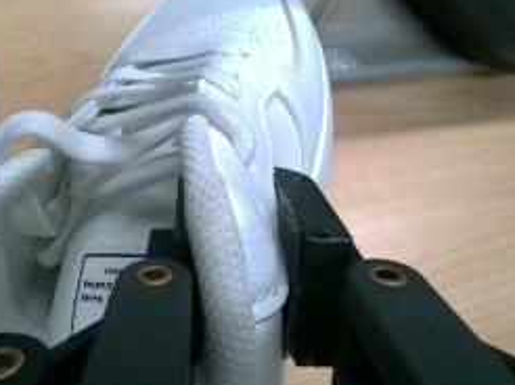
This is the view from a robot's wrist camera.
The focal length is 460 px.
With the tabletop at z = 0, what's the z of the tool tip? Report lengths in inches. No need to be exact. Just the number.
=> 4
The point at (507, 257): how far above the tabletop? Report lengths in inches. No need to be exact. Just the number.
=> 0
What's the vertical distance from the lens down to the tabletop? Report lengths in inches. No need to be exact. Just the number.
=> 8
